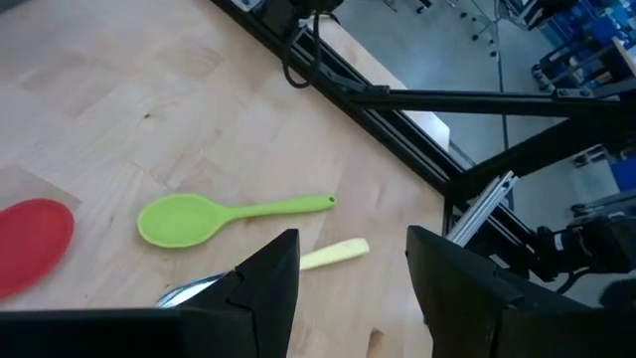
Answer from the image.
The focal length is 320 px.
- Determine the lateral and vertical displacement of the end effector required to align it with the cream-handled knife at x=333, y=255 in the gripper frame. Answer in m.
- 0.002 m to the right and 0.126 m down.
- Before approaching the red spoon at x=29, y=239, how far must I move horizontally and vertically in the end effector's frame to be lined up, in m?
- 0.190 m to the left and 0.045 m down.
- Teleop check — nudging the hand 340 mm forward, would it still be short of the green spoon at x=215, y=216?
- No.
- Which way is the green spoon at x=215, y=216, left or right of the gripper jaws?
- Left.
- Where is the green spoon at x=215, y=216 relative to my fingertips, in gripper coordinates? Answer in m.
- 0.099 m to the left, 0.064 m down and 0.148 m forward.
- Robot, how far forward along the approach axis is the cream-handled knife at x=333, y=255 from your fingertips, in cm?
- Around 18.6 cm.
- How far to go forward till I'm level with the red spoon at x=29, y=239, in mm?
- Around 75 mm.
